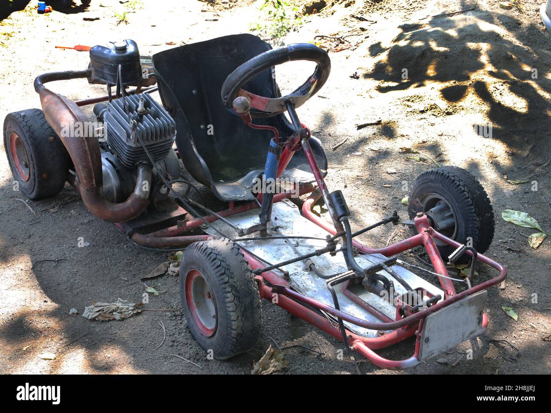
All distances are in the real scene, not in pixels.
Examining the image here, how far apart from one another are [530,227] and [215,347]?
2.57m

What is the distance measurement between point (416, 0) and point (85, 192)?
227 inches

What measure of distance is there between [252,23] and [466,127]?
154 inches

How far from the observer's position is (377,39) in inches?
274

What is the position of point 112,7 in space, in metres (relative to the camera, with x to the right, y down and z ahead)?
(-2.50, -3.05, 8.66)

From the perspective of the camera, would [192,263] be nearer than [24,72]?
Yes

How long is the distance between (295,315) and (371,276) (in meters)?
0.47

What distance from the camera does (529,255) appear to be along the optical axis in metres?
3.89

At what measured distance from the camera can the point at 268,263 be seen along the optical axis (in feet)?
10.6

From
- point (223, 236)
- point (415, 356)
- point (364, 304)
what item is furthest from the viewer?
point (223, 236)

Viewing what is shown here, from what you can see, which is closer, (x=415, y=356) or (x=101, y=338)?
(x=415, y=356)

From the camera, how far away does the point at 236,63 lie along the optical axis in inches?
176

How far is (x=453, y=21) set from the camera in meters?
6.60

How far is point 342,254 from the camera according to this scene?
12.0 ft

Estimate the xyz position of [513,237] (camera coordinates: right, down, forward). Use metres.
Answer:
(1.71, 0.23, 4.06)

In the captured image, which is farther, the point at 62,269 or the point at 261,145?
the point at 261,145

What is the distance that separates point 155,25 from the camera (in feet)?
27.0

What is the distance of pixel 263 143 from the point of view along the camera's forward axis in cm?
473

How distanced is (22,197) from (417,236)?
3130 mm

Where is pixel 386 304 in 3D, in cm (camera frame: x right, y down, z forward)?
(62, 55, 319)

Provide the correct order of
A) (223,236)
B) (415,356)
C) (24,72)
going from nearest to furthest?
(415,356) → (223,236) → (24,72)

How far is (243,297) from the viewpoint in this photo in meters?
2.77

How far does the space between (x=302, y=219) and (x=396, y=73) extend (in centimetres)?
298
